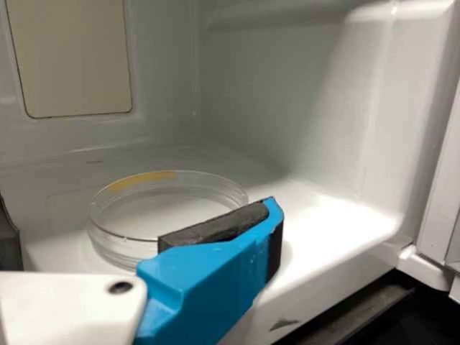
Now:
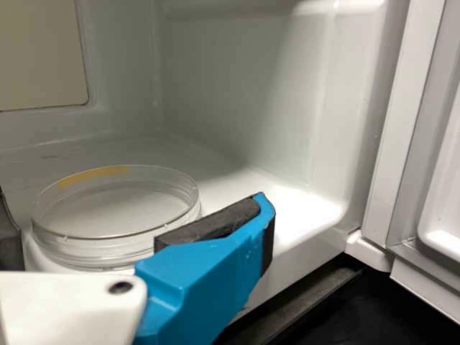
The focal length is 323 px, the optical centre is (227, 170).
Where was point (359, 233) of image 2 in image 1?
[412, 248]
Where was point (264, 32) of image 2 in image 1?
[313, 40]
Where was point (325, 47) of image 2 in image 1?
[382, 54]
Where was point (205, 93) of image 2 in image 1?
[246, 101]
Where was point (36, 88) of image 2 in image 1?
[83, 96]
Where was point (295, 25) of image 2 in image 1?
[348, 32]
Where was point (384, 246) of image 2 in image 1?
[442, 263]
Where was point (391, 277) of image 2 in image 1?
[450, 296]
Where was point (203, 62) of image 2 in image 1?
[246, 72]
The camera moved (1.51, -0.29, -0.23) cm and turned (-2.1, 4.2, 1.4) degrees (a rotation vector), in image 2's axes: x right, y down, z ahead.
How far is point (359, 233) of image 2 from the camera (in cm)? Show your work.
In image 1: (412, 248)
Lens distortion: small
Corrected for the turn = (412, 248) rotated by (2.1, -4.2, -1.4) degrees = (382, 229)
Shift in x = 382 - 359 = 23 px
Pixels from centre = 382 - 227 = 155 px
Depth = (focal length * move right - pixels from centre * move ahead) / shift = (323 * 1.51 - 155 * (-0.23)) / 23 = (487.73 - (-35.65)) / 23 = 523.38 / 23 = 22.8 cm
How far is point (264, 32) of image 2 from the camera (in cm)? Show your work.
In image 1: (313, 40)
Lens distortion: small
Corrected for the turn = (313, 40) rotated by (2.1, -4.2, -1.4) degrees = (286, 27)
Shift in x = 286 - 264 = 22 px
Pixels from centre = 286 - 227 = 59 px
Depth = (focal length * move right - pixels from centre * move ahead) / shift = (323 * 1.51 - 59 * (-0.23)) / 22 = (487.73 - (-13.57)) / 22 = 501.3 / 22 = 22.8 cm
